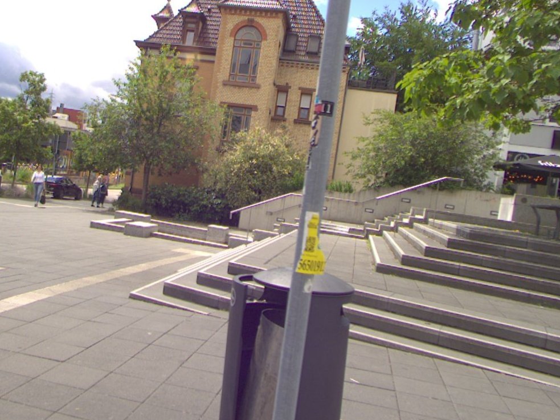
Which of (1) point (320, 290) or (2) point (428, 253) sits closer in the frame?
(1) point (320, 290)

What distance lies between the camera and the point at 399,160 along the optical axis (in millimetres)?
22295

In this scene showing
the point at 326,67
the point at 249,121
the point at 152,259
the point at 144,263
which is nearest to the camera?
the point at 326,67

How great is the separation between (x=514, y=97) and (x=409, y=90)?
5.75ft

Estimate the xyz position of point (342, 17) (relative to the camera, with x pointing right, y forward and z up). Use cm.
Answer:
(20, 197, 64)

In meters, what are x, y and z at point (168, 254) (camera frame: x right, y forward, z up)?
(-2.44, 12.04, -0.93)

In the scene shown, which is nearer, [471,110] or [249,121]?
[471,110]

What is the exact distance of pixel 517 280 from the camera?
8139 millimetres

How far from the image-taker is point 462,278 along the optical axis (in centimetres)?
817

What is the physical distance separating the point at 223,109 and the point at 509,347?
74.1 feet

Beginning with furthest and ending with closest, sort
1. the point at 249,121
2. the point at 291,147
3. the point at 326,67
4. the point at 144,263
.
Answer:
the point at 249,121 > the point at 291,147 > the point at 144,263 > the point at 326,67

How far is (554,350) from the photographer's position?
236 inches

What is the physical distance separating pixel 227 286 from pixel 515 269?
4.16 m

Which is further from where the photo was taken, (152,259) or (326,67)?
(152,259)

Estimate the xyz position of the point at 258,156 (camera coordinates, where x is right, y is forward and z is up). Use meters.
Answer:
(-1.00, 24.80, 2.27)

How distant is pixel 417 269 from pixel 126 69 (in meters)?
20.4

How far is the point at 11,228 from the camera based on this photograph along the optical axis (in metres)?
12.9

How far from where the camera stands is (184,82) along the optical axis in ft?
86.6

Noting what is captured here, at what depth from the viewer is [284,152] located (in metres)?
26.0

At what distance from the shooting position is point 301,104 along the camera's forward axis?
1181 inches

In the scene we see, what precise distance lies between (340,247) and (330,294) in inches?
193

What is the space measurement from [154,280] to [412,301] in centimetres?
374

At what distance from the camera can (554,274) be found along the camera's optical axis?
27.2ft
